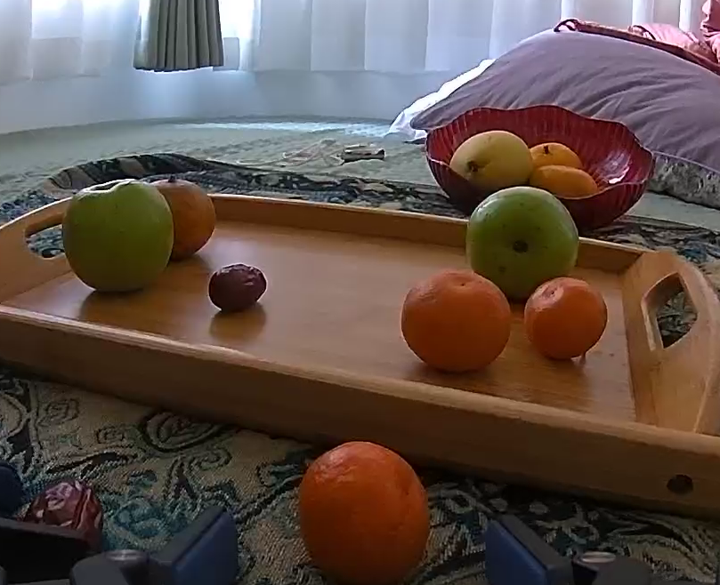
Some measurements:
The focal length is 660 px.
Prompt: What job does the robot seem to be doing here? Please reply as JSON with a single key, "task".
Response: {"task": "picking up or sorting fruit around a tray"}

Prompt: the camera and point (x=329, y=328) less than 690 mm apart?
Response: yes

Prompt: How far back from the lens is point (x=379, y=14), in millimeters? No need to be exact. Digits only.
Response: 1686

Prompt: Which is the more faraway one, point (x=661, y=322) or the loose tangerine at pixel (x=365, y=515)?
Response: point (x=661, y=322)

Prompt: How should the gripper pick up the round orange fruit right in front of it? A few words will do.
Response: Gently, gripping both sides evenly

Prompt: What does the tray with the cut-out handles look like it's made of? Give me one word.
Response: Wood

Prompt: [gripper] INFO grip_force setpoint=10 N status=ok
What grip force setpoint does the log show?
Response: The log shows a grip force setpoint of 10 N.

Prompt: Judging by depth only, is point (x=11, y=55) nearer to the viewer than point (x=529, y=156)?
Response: no

